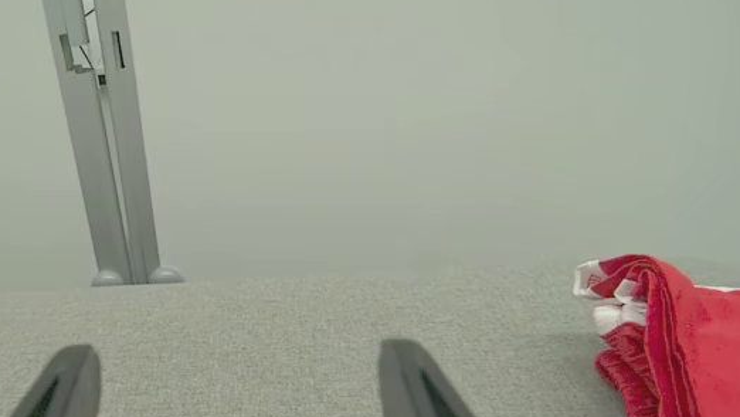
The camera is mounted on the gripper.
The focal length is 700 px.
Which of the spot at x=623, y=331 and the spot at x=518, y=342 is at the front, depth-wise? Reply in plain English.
Should be the spot at x=623, y=331.
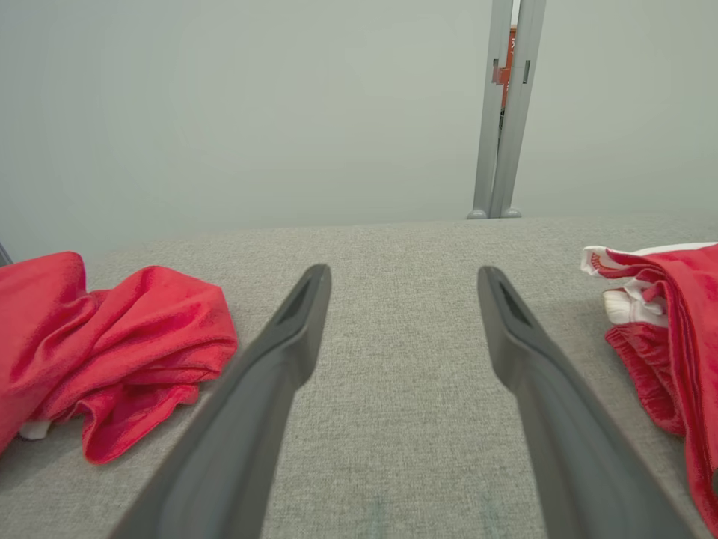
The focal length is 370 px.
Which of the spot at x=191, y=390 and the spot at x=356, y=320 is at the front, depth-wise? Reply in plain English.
Should be the spot at x=191, y=390.
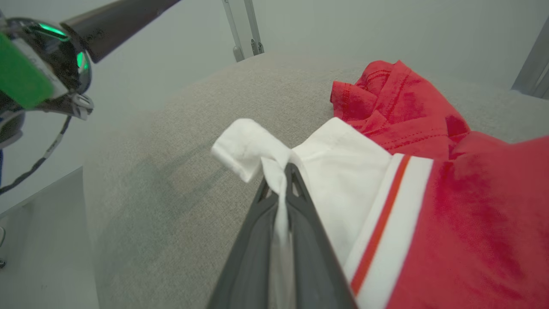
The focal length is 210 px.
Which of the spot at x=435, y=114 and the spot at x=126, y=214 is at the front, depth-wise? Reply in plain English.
Should be the spot at x=435, y=114.
